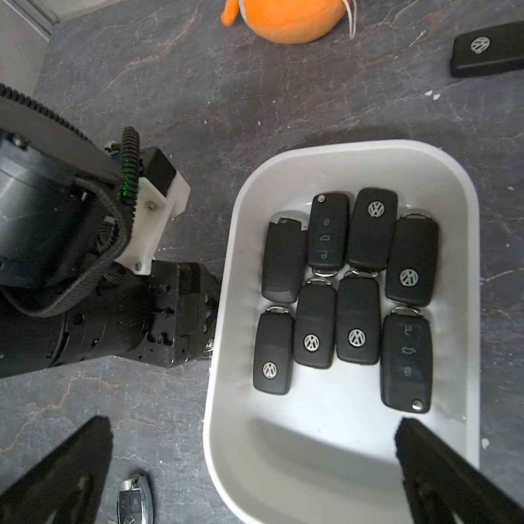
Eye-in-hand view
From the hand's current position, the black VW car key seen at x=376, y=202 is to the right.
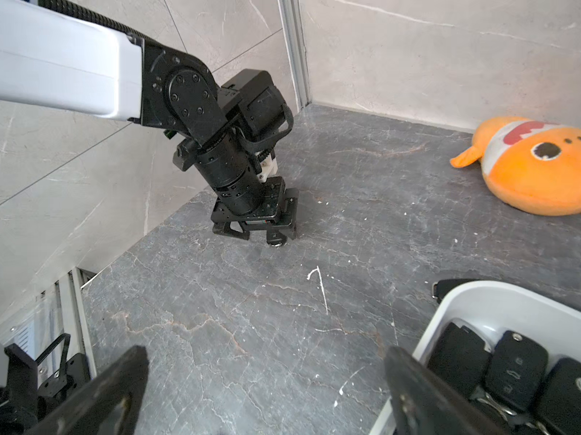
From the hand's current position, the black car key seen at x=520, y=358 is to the right.
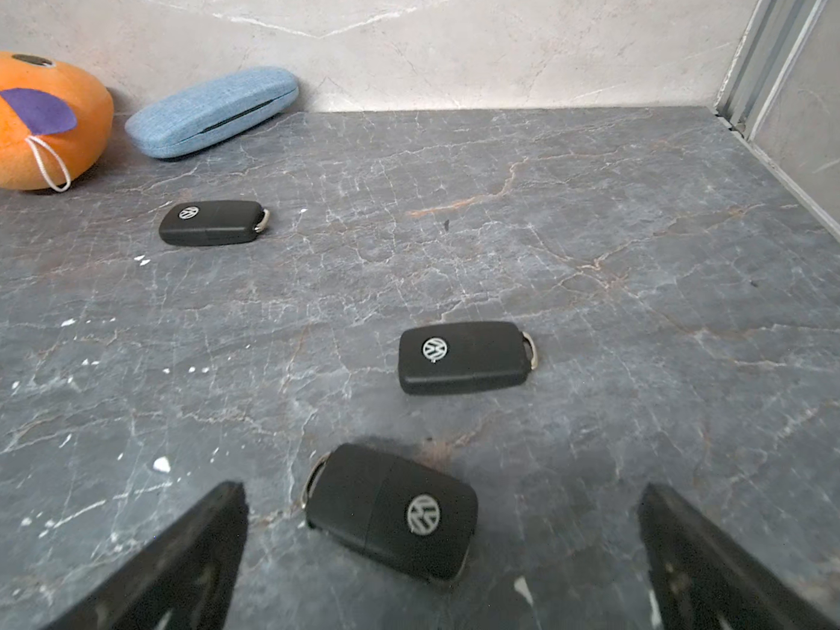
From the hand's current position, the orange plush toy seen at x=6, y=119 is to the left.
